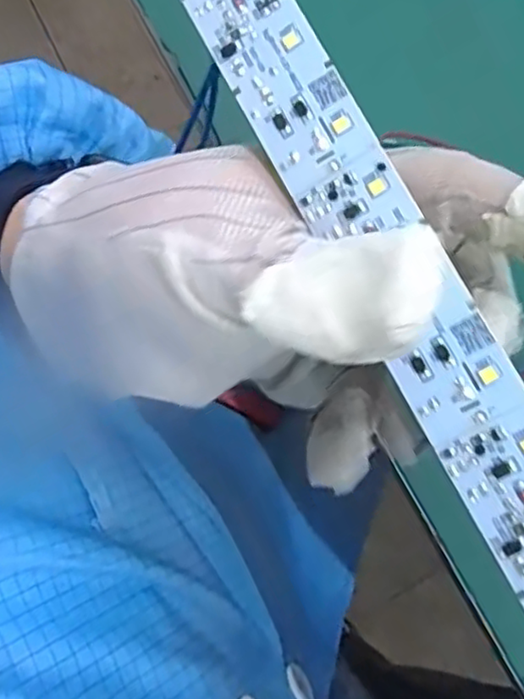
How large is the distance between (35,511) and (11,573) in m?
0.018

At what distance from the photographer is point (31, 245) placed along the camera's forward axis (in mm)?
173

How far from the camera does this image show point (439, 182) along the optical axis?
0.149 m

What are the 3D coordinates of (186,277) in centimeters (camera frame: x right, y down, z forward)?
(-1.6, -1.6, 14.6)

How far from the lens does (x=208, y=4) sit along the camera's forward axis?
0.501 ft

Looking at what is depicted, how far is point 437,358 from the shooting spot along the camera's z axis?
149 mm

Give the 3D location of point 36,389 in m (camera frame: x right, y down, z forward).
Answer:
(-0.073, 0.011, 0.226)

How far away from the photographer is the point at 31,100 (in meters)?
0.197

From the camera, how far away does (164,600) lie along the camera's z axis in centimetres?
24.1

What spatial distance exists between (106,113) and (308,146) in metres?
0.096

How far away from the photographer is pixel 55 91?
199 mm

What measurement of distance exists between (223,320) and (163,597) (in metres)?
0.129

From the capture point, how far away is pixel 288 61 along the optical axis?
0.150 metres

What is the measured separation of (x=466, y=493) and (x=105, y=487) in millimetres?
132

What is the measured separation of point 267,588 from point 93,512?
0.190m

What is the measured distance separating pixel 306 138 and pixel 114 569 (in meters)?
0.152

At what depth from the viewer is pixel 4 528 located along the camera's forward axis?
208 millimetres

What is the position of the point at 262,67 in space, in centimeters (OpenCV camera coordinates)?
(0.0, -6.7, 15.2)
